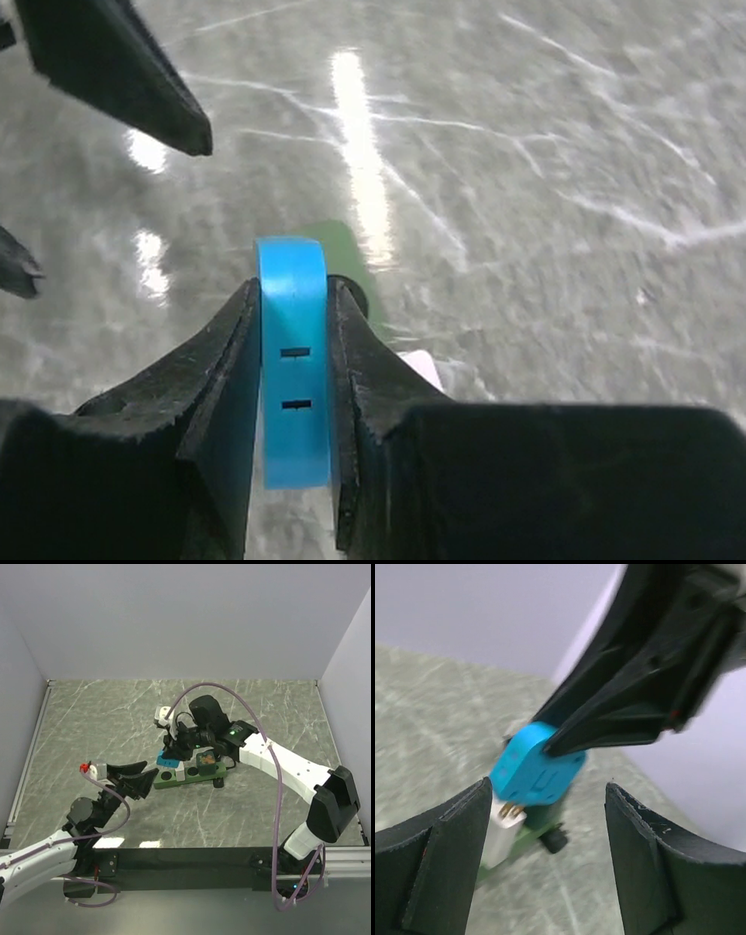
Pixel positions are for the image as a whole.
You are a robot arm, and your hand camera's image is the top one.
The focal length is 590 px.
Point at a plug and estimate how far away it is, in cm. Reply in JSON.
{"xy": [293, 361], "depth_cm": 13.9}
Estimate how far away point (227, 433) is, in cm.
8.3
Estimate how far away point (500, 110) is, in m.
0.371
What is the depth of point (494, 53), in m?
0.377
